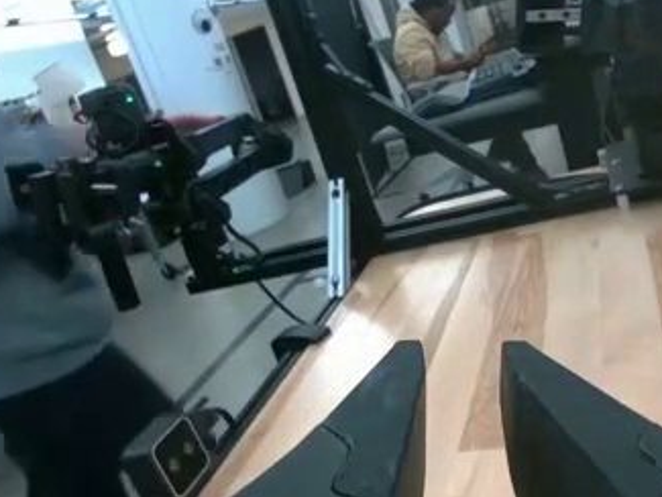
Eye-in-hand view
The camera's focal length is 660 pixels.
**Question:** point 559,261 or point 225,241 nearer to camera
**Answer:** Point 559,261.

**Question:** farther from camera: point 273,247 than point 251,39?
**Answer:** No.

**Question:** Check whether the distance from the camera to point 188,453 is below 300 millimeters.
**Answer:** No.

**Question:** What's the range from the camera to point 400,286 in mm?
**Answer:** 706 millimeters.

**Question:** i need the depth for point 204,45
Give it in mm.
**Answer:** 4074 millimeters.

